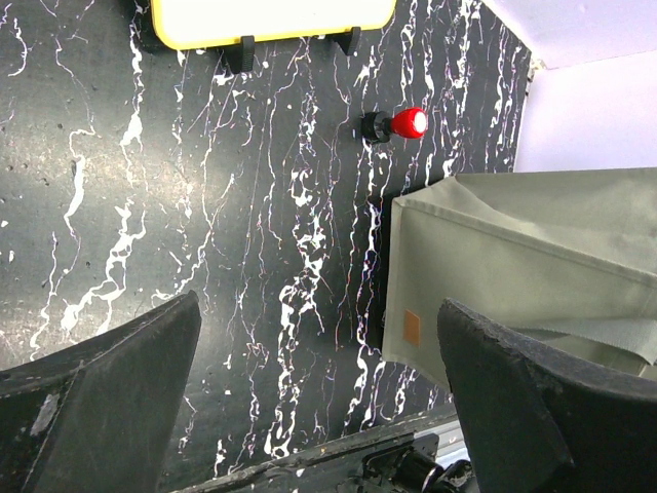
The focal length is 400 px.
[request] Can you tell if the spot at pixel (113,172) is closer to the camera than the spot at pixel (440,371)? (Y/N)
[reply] Y
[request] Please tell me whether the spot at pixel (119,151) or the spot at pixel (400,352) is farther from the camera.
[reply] The spot at pixel (400,352)
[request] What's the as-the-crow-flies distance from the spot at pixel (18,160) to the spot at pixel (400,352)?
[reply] 47.8cm
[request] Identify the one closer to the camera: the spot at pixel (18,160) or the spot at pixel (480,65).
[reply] The spot at pixel (18,160)
